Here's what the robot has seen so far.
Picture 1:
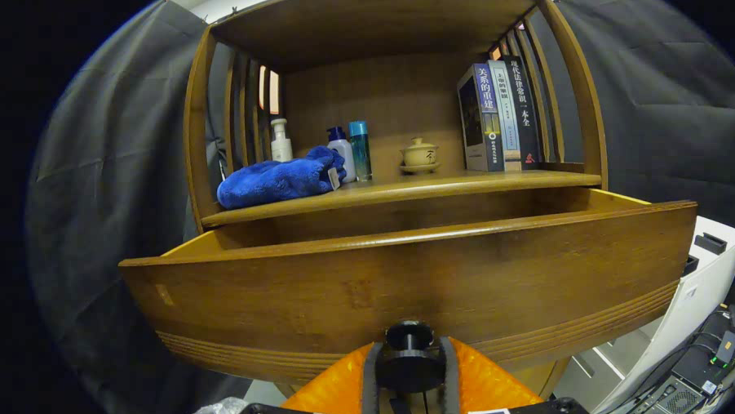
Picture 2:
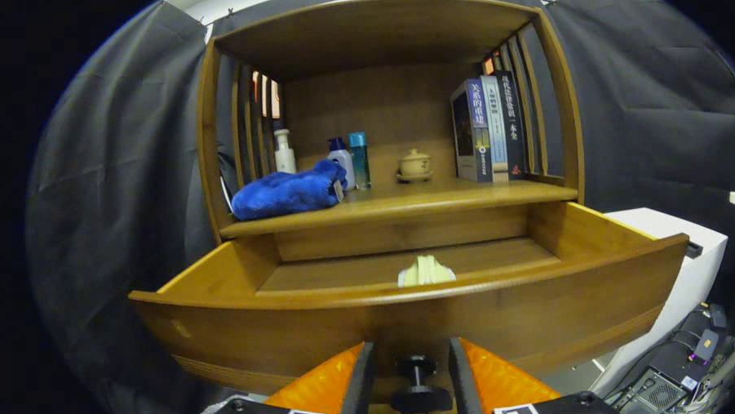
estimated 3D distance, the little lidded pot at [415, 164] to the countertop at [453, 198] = 10.1 inches
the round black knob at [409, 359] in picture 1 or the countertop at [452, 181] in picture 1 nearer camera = the round black knob
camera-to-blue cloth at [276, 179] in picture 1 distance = 14.0 inches
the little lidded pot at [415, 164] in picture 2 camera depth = 23.7 inches
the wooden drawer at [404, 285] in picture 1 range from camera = 5.0 inches
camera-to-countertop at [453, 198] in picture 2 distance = 14.4 inches
